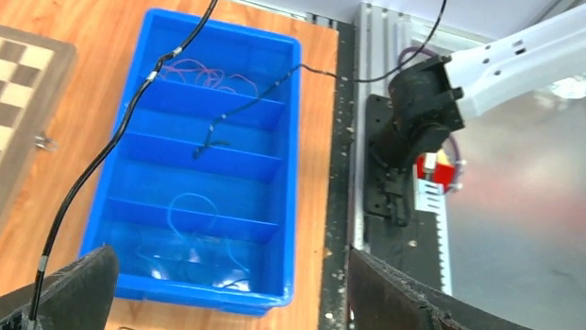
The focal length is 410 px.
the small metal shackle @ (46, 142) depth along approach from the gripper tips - 29.2 cm
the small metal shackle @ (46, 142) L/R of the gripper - Left
